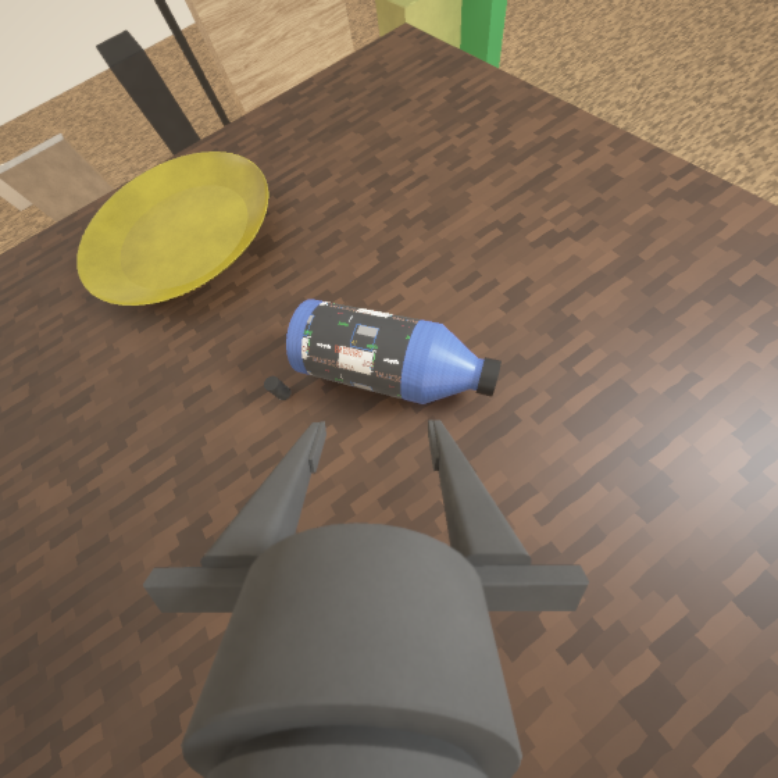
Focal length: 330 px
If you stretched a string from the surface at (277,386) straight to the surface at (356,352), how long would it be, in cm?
9.2

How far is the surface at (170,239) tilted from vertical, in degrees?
90

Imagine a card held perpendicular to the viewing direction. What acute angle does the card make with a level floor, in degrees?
24

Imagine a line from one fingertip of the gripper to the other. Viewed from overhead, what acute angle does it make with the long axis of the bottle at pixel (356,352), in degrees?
19

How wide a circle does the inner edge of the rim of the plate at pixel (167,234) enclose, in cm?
26.0

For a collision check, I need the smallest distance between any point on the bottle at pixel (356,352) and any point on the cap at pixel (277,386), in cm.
1.9

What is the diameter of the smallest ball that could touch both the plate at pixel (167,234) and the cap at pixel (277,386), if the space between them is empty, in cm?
15.6

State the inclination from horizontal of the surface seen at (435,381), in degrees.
57

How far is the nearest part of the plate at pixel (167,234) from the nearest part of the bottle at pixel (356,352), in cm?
14.2

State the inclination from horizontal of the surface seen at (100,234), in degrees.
29

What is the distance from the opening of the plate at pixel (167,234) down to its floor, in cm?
2.1

